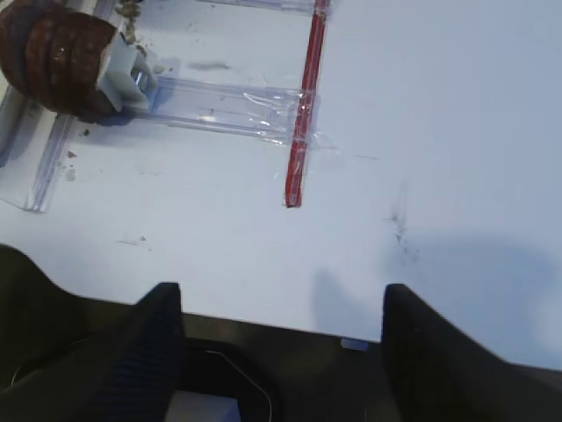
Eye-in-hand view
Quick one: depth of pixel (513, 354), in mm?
That's 251 mm.
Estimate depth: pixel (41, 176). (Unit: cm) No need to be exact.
29 cm.
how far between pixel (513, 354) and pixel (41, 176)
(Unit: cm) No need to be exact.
Just about 32 cm.
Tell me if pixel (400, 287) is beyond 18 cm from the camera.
no
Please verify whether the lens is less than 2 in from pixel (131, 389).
no
